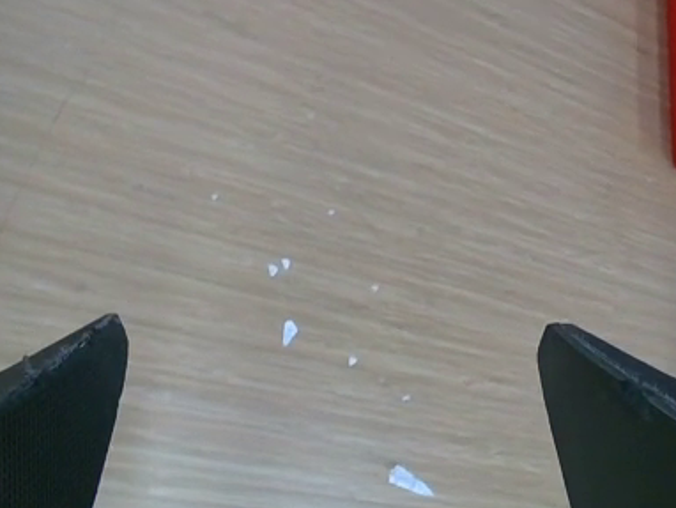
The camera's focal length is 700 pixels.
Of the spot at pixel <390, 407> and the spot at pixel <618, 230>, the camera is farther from the spot at pixel <618, 230>.
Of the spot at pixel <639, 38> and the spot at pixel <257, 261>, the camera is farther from the spot at pixel <639, 38>.
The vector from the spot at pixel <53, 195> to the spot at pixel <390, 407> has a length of 24.7cm.
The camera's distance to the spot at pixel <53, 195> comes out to 40.4cm.
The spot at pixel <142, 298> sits 41.0cm from the camera.
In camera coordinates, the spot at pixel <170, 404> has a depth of 40.2cm.
